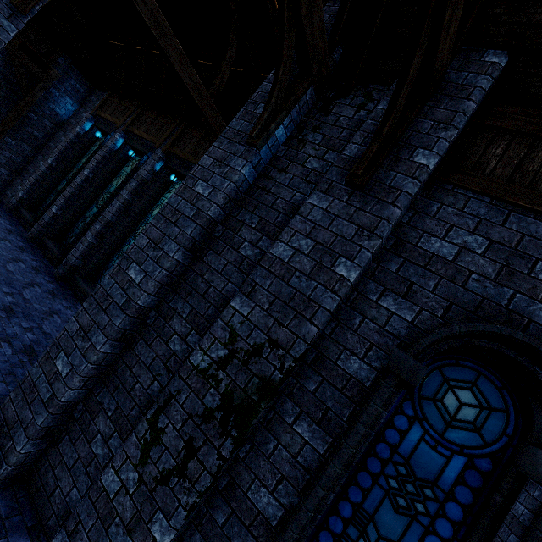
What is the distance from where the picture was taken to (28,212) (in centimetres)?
1181

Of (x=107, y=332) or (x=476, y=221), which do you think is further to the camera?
(x=107, y=332)

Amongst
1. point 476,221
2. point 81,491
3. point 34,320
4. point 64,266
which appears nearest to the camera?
point 476,221

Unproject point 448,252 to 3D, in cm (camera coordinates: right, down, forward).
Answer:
(181, -19, 276)

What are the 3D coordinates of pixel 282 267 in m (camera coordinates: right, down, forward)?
(0.13, -0.04, 2.99)

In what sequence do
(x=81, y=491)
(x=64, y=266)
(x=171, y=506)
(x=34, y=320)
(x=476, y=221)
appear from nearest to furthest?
(x=171, y=506), (x=476, y=221), (x=81, y=491), (x=34, y=320), (x=64, y=266)

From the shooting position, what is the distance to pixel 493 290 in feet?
8.27

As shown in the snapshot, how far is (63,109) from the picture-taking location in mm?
13062

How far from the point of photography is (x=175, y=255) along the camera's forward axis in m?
3.60

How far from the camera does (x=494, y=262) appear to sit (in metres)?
2.60

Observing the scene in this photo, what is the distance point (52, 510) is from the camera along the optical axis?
3193 millimetres

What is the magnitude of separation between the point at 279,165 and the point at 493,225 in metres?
2.63

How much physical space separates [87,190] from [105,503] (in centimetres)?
1155

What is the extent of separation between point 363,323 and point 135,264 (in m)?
3.04

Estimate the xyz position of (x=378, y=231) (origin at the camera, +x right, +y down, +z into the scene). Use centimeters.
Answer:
(110, -40, 278)

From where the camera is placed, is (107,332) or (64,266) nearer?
(107,332)

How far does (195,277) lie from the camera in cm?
370

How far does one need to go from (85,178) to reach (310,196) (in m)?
11.5

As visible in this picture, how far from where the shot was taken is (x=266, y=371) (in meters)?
2.66

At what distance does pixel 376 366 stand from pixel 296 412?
91cm

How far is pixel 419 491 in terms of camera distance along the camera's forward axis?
2.54 m

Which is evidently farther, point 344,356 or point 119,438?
point 119,438

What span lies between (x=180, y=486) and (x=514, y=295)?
354 centimetres
